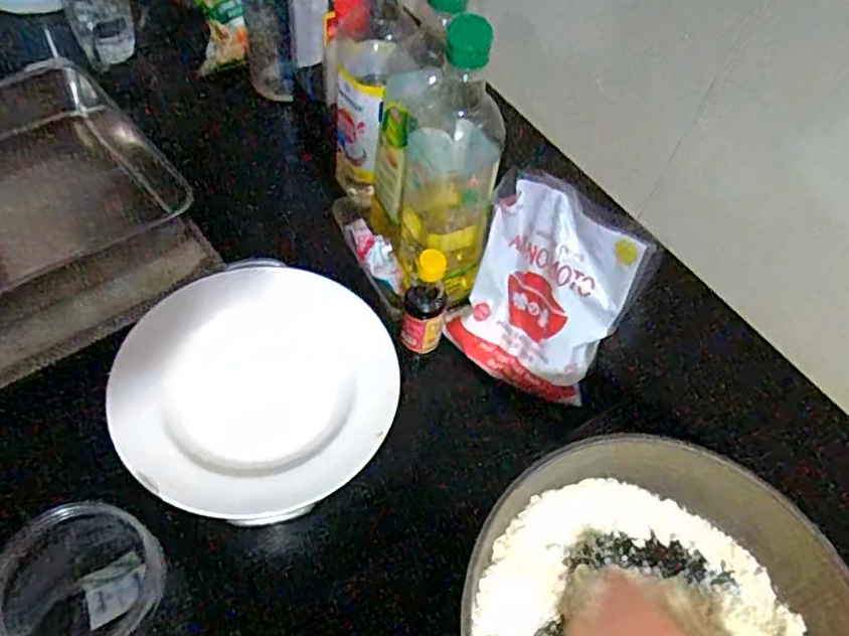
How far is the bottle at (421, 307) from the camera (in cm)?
61.8
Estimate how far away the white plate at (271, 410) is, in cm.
51.5
